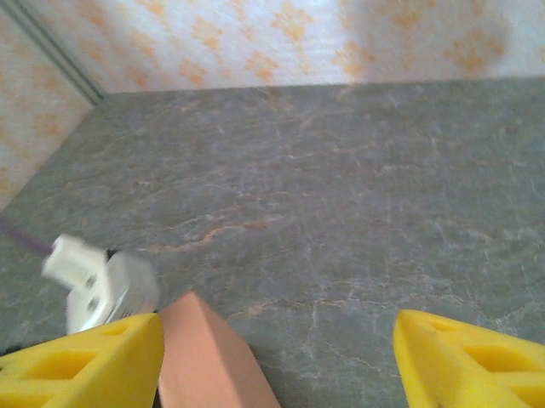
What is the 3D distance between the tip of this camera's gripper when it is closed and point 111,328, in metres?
0.043

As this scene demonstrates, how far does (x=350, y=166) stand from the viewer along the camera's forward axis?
0.391 meters

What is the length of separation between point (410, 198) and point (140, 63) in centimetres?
53.8

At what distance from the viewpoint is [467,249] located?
294 millimetres

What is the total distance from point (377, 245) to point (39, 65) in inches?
27.91

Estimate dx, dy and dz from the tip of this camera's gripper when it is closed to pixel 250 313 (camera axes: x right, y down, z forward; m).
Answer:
(-0.025, 0.074, 0.232)

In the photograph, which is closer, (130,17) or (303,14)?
(303,14)

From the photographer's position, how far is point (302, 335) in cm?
29.6

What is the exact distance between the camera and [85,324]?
0.182m

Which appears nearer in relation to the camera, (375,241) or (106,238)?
(375,241)

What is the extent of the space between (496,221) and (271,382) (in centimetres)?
24.6

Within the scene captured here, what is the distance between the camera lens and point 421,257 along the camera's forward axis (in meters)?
0.302

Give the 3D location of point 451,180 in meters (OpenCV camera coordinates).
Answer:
(0.179, -0.021, 0.337)

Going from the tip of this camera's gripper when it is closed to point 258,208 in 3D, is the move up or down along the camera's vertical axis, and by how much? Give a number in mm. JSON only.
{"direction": "up", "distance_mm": 26}

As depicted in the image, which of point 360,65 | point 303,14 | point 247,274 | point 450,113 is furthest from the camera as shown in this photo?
point 360,65

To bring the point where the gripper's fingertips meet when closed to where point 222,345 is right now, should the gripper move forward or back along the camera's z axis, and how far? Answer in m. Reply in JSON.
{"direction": "forward", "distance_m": 0.125}

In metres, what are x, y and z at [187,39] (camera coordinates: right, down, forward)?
(-0.140, -0.258, 0.526)

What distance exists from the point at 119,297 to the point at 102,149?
1.625ft

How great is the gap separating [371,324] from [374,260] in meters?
0.060

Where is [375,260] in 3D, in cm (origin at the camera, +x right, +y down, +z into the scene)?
(9.5, 5.6, 31.5)

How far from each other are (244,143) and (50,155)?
0.464m

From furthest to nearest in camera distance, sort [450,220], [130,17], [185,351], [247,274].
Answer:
[130,17]
[247,274]
[450,220]
[185,351]

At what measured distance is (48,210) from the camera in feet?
1.777

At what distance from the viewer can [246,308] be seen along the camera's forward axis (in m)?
0.329

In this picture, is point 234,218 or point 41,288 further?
point 41,288

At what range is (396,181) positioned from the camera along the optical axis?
1.174ft

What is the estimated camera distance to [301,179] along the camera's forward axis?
402 millimetres
